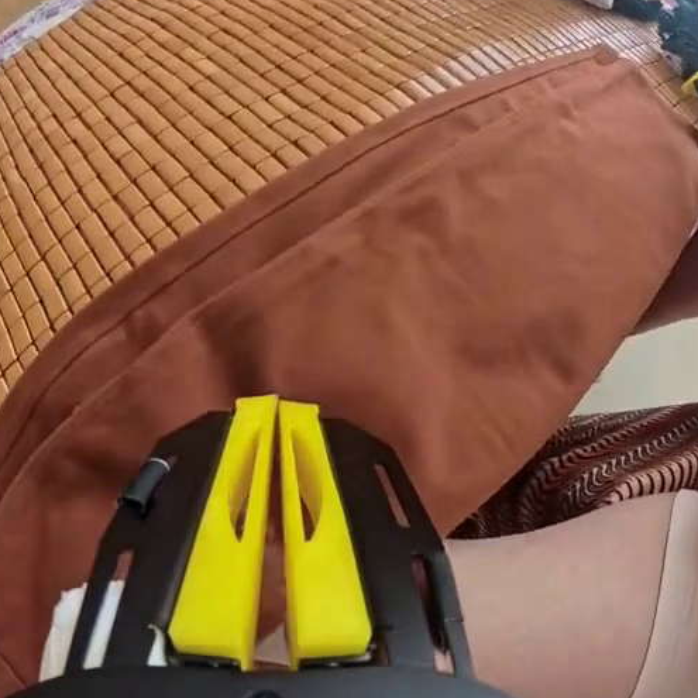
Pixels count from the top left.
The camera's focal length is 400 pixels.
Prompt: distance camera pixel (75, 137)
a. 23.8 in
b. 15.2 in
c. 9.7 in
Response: b

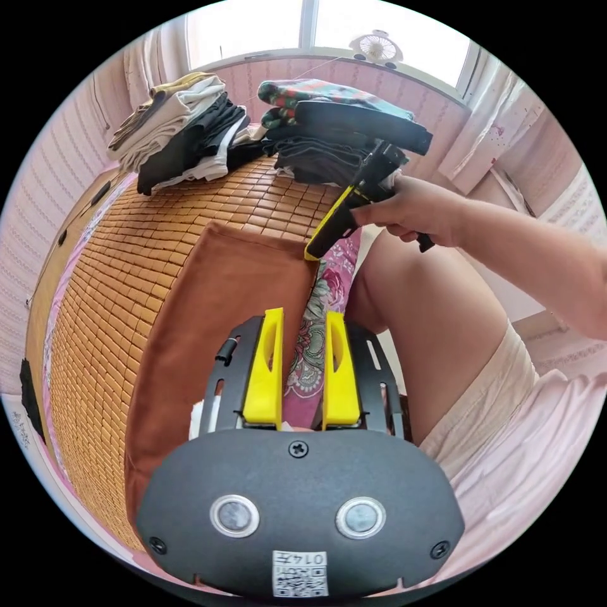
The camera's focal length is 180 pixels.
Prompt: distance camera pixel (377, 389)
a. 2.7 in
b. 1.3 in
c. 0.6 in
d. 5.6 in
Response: a

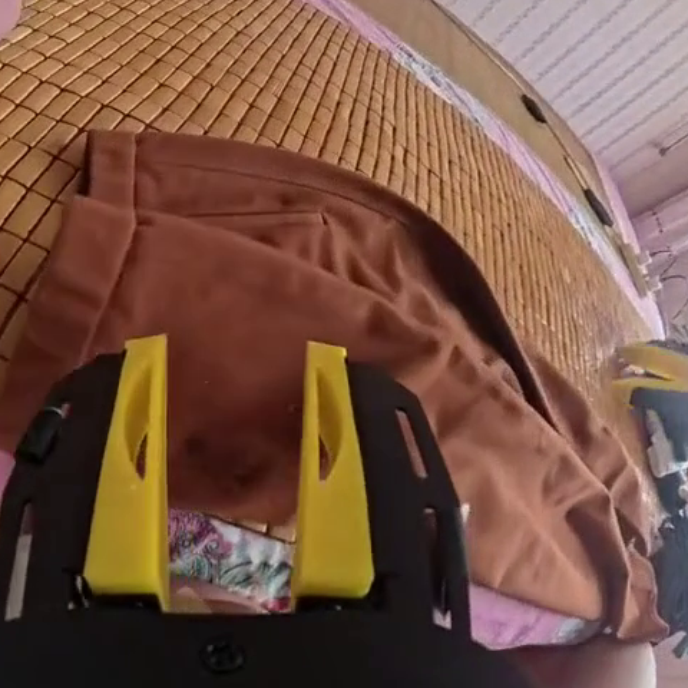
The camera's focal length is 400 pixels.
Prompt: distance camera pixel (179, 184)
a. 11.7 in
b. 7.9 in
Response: a

